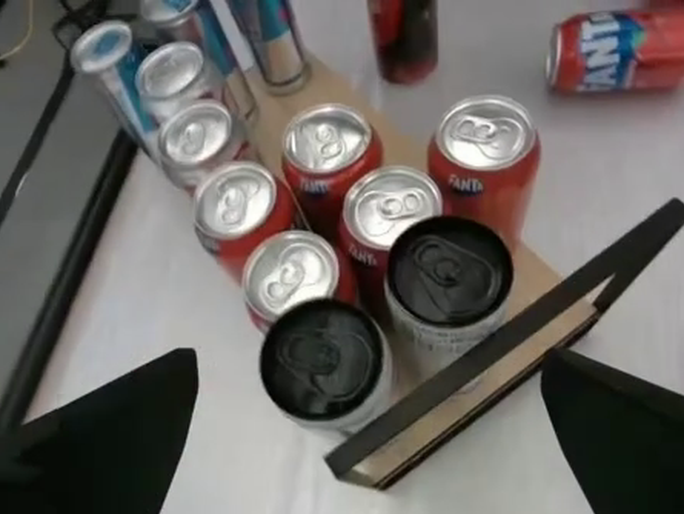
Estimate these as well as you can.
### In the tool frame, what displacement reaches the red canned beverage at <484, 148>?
80 millimeters to the right, then 31 millimeters up, then 185 millimeters forward.

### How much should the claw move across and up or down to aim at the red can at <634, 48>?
252 millimeters to the right, then 98 millimeters up.

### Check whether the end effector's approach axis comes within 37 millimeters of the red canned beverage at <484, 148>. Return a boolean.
False

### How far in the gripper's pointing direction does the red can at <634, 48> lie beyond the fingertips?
359 millimeters.

